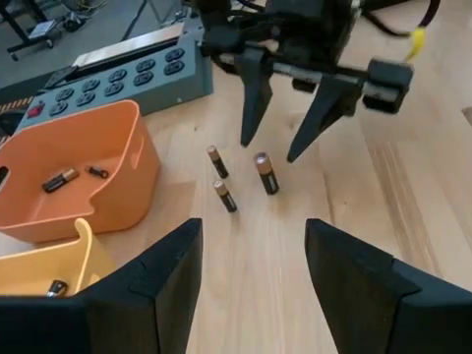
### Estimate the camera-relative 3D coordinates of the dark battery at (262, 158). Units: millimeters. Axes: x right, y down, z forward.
(30, -19, 286)

